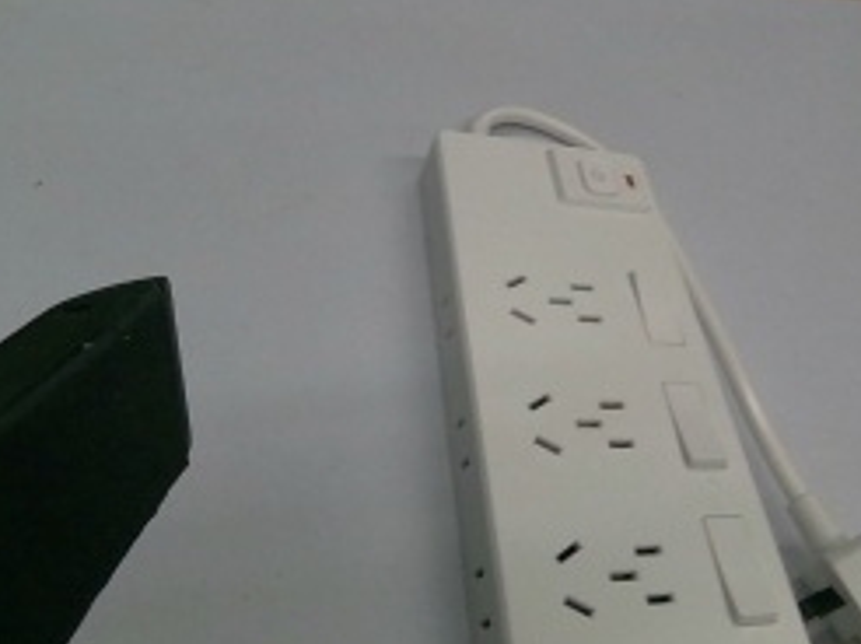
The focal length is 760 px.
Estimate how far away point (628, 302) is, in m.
0.256
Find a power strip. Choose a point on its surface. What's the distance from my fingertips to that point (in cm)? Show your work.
Where the fingertips would meet: pixel (568, 311), depth ≈ 11.2 cm
Power strip: pixel (600, 439), depth ≈ 22.1 cm
Forward = object depth − fingertip depth = 22.1 − 11.2 = 10.9 cm
Right of the fingertips ≈ 1.9 cm
Down from the fingertips ≈ 3.9 cm
Straight-line distance = √(forward² + right² + down²) = √(10.9² + 1.9² + 3.9²) = 11.7 cm
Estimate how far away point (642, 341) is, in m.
0.248
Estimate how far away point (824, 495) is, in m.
0.264
